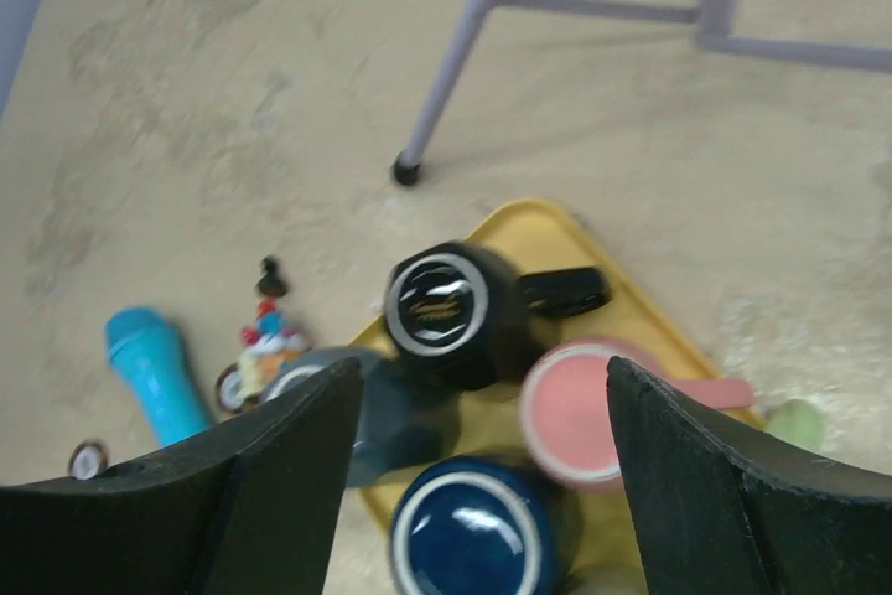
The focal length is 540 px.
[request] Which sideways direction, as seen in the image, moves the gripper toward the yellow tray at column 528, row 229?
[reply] Right.
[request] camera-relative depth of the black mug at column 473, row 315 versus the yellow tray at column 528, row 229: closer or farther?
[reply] Closer.
